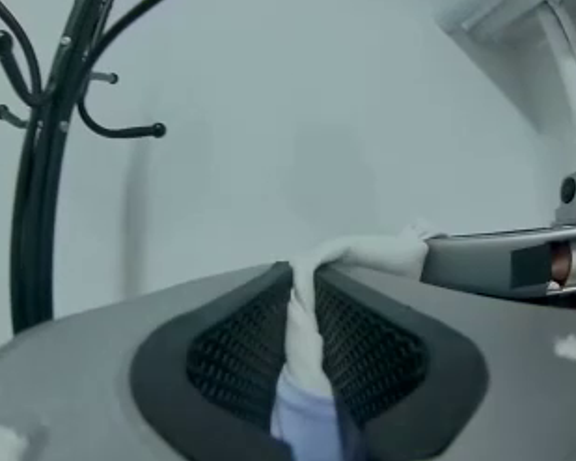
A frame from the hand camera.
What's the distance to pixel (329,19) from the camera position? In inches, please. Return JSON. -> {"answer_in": 28.8}
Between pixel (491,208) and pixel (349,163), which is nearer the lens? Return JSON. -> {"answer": "pixel (349,163)"}
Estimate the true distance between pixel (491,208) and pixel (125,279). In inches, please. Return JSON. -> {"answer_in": 45.8}
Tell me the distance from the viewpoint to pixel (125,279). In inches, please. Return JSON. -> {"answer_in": 26.2}
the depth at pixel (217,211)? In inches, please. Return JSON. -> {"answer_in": 27.7}
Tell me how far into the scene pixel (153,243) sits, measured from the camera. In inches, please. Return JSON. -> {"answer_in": 26.5}
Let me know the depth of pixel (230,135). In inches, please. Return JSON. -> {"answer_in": 27.4}
